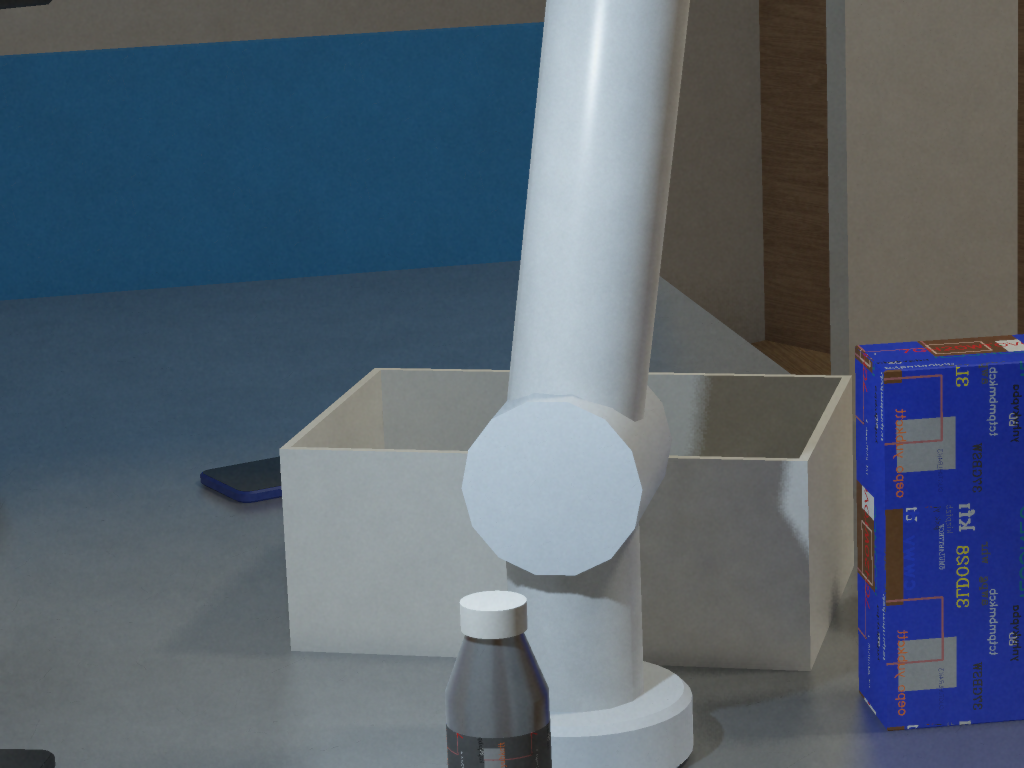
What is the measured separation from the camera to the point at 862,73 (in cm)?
409.3

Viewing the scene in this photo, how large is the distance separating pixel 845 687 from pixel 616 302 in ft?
0.978

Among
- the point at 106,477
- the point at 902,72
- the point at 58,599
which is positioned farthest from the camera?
the point at 902,72

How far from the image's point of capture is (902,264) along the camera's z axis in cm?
416.6

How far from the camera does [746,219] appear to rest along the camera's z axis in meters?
6.160

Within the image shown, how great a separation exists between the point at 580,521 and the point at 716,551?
0.679 ft

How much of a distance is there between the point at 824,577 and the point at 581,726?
273 mm

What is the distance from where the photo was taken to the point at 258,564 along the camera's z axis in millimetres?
1896

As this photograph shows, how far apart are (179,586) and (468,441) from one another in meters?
0.201

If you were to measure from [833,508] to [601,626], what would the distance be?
28.9cm

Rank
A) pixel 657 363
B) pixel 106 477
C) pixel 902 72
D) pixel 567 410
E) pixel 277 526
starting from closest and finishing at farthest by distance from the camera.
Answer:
pixel 567 410 → pixel 277 526 → pixel 106 477 → pixel 657 363 → pixel 902 72

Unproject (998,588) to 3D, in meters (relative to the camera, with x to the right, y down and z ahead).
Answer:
(0.251, 0.106, 1.549)

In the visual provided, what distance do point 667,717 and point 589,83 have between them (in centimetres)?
32.1

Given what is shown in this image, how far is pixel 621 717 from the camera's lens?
1.493m

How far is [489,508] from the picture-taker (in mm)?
1471

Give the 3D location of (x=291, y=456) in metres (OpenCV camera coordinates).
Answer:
(-0.125, 0.041, 1.697)

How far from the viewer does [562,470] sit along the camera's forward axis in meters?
1.459

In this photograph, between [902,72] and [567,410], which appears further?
[902,72]

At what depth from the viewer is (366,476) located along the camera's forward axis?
5.544ft

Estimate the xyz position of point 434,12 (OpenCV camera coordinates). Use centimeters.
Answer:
(-14.4, -68.9, 557.2)

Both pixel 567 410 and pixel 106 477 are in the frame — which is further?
pixel 106 477

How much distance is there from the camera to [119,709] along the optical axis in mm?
1639

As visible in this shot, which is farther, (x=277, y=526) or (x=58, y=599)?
(x=277, y=526)
